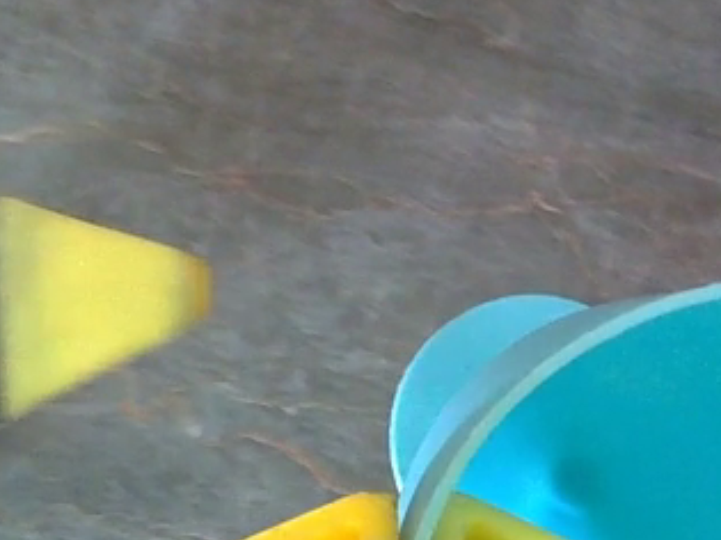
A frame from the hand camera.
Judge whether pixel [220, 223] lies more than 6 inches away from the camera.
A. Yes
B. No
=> A. Yes
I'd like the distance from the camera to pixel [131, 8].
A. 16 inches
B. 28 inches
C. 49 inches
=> A. 16 inches
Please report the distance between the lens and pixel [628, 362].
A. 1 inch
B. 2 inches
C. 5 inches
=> C. 5 inches
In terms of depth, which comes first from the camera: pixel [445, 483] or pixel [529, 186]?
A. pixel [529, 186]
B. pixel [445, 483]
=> B. pixel [445, 483]
